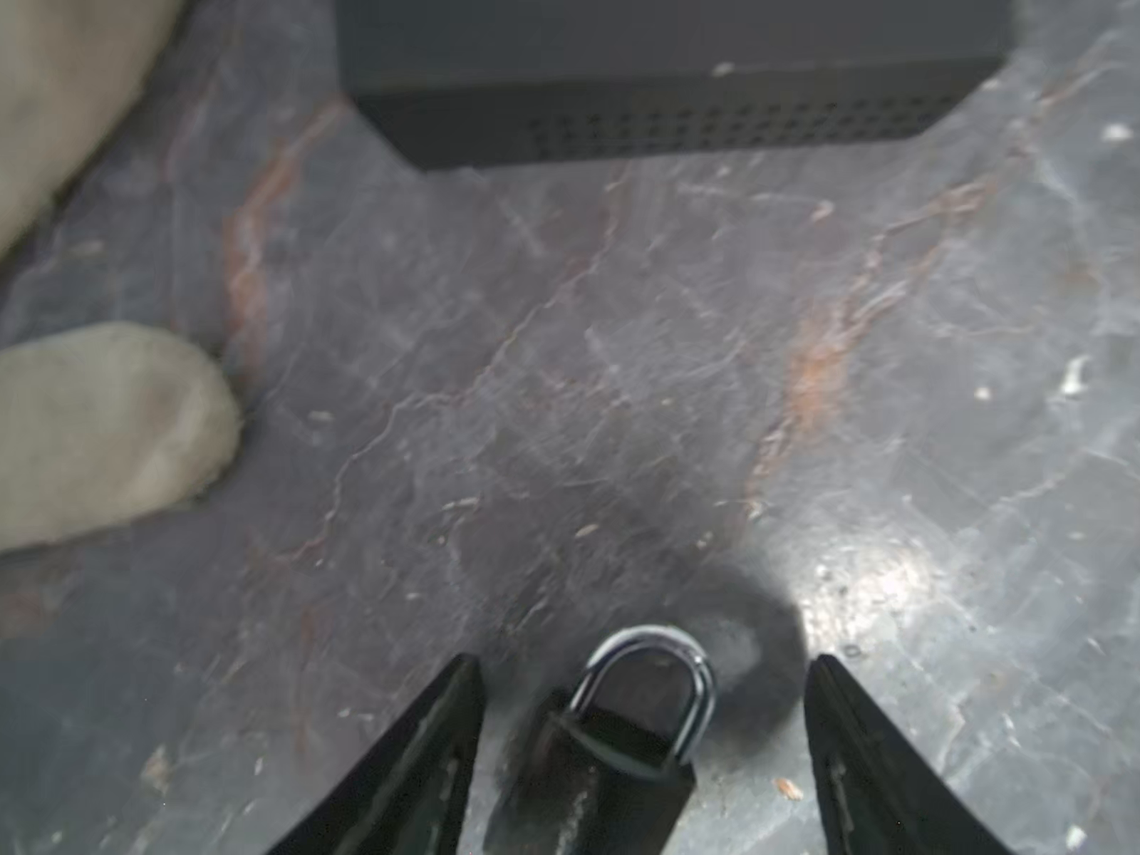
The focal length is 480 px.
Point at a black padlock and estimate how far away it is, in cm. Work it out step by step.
Position in the image: (596, 796)
Opposite edges: (538, 721), (692, 790)
Size in pixels = √((692 - 538)² + (790 - 721)²) = 169 px
Real size ≈ 3.2 cm
Distance = focal length × real size / size in pixels = 480 × 3.2 / 169 = 9.1 cm
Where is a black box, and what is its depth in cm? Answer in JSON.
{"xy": [482, 81], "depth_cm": 6.8}
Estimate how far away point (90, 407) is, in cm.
8.7
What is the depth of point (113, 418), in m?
0.09
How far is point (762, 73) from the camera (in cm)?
7.1
